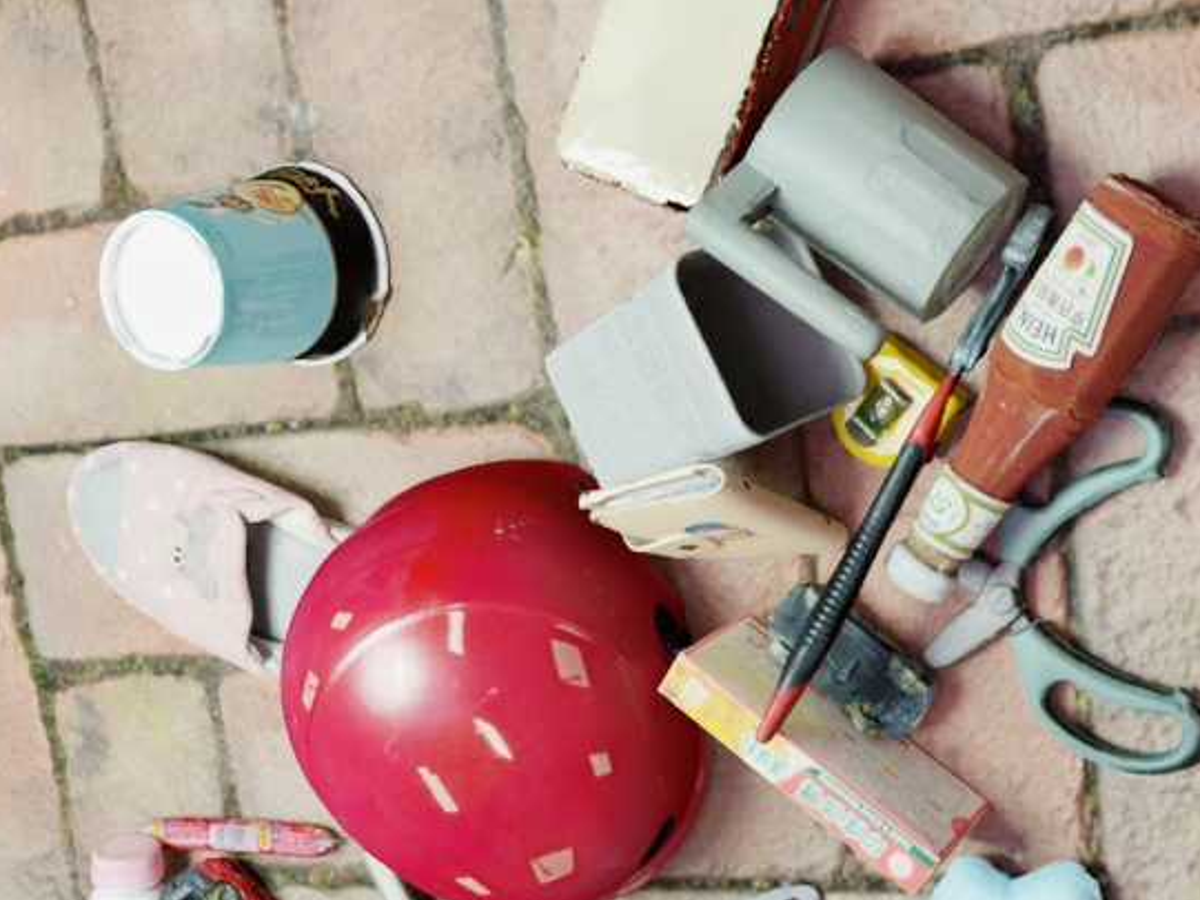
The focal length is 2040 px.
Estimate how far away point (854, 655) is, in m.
0.97
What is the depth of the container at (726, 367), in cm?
95.0
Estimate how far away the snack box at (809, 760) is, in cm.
98.1
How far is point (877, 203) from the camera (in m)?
0.85
